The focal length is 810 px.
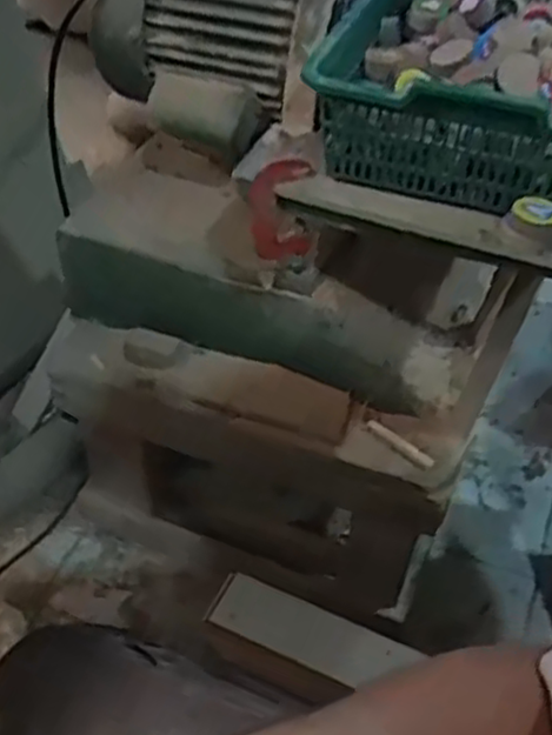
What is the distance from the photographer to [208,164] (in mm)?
906

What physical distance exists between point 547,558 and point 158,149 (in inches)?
28.87

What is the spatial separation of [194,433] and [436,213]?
369 mm

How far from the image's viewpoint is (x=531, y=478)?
4.068 feet

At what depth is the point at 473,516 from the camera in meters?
1.169

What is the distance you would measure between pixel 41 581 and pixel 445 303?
60.7cm

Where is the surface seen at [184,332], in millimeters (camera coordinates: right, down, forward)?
(-100, -37, 882)

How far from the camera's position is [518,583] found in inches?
42.22

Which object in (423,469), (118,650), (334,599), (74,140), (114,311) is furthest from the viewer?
(74,140)

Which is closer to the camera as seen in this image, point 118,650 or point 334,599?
point 118,650

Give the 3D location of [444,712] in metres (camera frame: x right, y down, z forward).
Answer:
(0.076, 0.156, 0.353)

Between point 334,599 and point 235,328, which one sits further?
point 334,599

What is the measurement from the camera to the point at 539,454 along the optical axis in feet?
4.136

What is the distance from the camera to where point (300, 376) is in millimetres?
835

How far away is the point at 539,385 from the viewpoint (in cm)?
145.5

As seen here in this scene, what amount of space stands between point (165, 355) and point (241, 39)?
0.303m

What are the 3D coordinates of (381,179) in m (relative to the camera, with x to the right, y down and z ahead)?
(0.073, -0.130, 0.601)

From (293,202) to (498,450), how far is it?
76.1 cm

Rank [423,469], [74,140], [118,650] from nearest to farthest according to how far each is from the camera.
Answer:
[118,650] < [423,469] < [74,140]

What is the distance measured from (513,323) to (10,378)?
2.566ft

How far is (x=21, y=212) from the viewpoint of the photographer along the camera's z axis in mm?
1489

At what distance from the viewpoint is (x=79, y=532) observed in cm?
110.8

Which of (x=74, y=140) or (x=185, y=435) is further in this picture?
(x=74, y=140)
